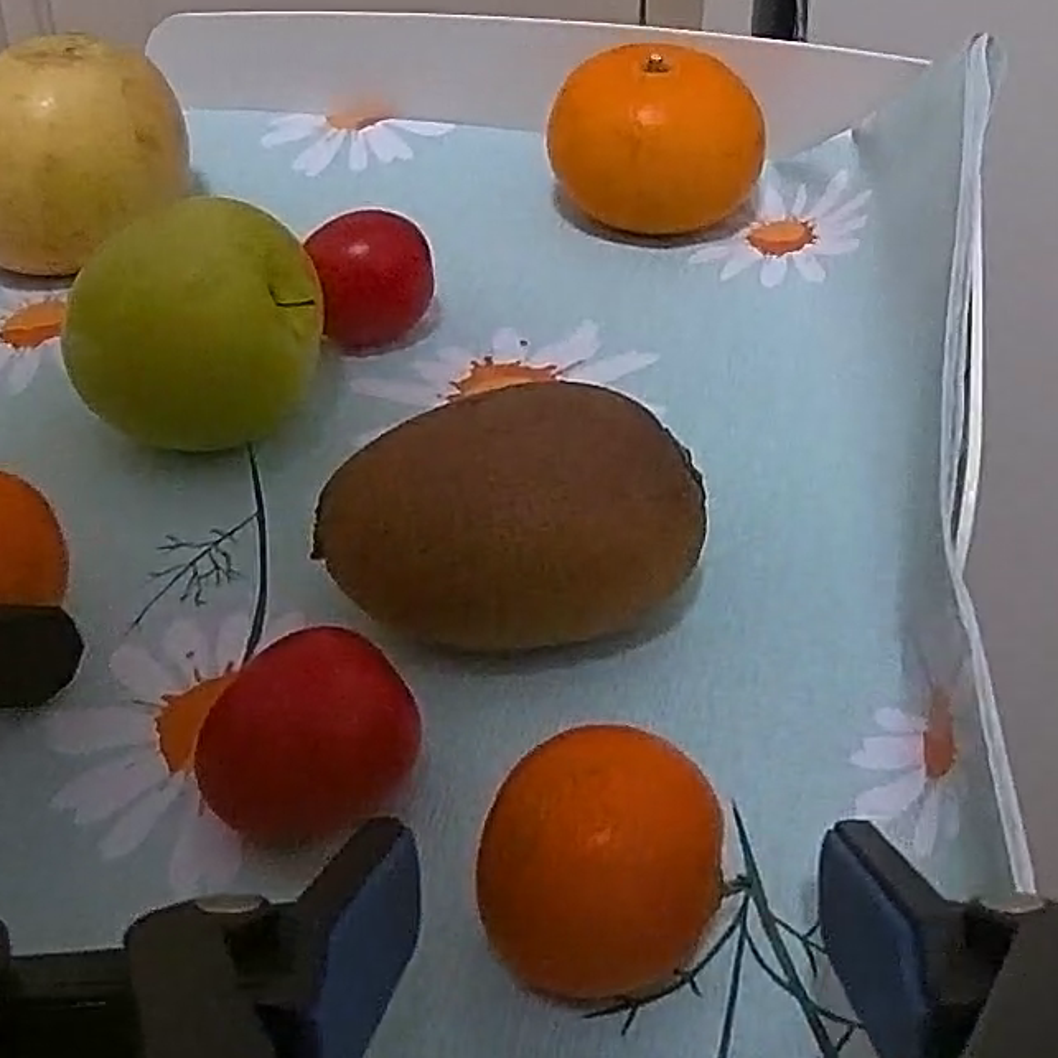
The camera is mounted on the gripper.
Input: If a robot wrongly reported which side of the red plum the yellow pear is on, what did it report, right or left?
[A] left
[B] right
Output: B
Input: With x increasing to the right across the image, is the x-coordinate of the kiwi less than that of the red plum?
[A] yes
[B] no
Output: B
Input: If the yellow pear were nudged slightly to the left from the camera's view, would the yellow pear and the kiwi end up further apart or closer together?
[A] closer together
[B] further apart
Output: B
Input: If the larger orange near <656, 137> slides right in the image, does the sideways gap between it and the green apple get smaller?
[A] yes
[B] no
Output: B
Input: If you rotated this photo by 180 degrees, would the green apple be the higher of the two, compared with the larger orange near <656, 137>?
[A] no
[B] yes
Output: B
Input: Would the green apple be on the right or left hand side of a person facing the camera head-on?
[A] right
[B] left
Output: A
